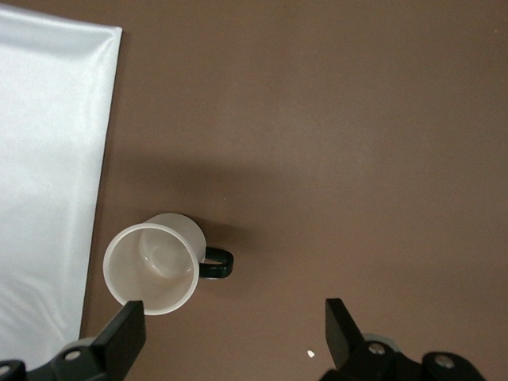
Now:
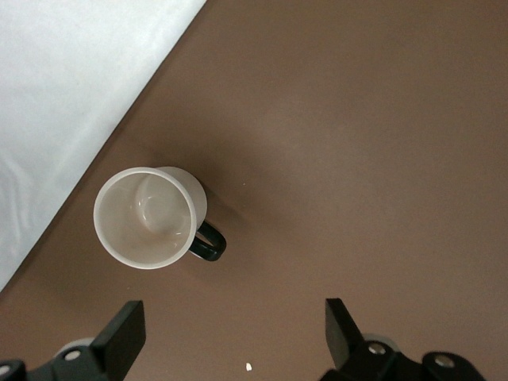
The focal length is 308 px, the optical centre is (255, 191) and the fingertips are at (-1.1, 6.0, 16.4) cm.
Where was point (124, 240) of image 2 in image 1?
[145, 295]
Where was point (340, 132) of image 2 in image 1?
[281, 113]
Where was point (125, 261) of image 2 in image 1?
[153, 313]
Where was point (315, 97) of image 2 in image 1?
[246, 95]
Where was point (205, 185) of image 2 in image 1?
[193, 216]
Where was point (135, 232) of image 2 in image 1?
[152, 284]
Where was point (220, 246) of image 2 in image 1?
[228, 260]
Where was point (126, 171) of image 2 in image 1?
[119, 236]
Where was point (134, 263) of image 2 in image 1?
[161, 310]
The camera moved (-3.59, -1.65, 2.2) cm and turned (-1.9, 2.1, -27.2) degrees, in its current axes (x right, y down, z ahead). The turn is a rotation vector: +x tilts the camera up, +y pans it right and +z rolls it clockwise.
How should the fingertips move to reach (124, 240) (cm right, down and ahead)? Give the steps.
Match in image 1: (145, 295)
Lens distortion: small
Corrected for the turn = (145, 295) rotated by (1.9, -2.1, 27.2) degrees = (100, 221)
Parallax in x = 100 − 124 = -24 px
Pixels from centre = 100 − 255 = -155 px
Depth = (focal length × move right − pixels from centre × move ahead) / parallax = (308 × (-3.59) − (-155) × 2.2) / (-24) = (-1105.72 − (-341)) / (-24) = -764.72 / (-24) = 31.9 cm
Right of the camera ≈ -13.8 cm
Down from the camera ≈ 5.0 cm
From the fingertips = (right, down, depth) − fingertips = (-13.8, 5.0, 31.9) − (-1.1, 6.0, 16.4) = (-12.7, -1.0, 15.5) cm
If I closed now, would that point be between the fingertips? no
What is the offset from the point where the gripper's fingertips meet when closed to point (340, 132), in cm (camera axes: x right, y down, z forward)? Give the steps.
Match in image 1: (281, 113)
Lens distortion: small
Corrected for the turn = (281, 113) rotated by (1.9, -2.1, 27.2) degrees = (305, 121)
Parallax in x = 305 − 340 = -35 px
Pixels from centre = 305 − 255 = 50 px
Depth = (focal length × move right − pixels from centre × move ahead) / parallax = (308 × (-3.59) − 50 × 2.2) / (-35) = (-1105.72 − 110) / (-35) = -1215.72 / (-35) = 34.7 cm
Right of the camera = (x − centre x) × depth / focal length = (340 − 255) × 34.7 / 308 = 9.6 cm
Down from the camera = (y − centre y) × depth / focal length = (132 − 191) × 34.7 / 308 = -6.6 cm
From the fingertips = (right, down, depth) − fingertips = (9.6, -6.6, 34.7) − (-1.1, 6.0, 16.4) = (10.7, -12.6, 18.3) cm
If I closed now, would that point be between the fingertips? no
